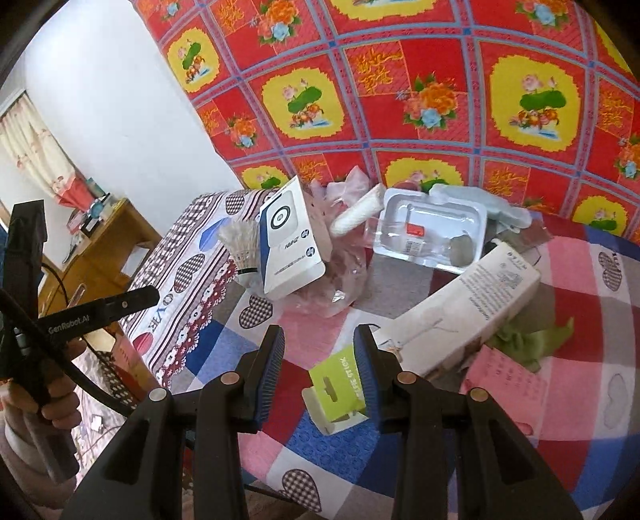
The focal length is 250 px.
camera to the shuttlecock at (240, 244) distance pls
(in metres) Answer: 0.297 metres
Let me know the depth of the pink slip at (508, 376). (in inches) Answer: 5.1 inches
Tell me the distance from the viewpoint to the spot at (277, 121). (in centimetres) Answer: 31.8 centimetres
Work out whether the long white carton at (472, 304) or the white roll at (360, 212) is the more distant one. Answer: The white roll
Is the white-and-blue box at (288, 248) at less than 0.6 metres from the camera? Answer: Yep
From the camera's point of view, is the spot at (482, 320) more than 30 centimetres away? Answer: Nope
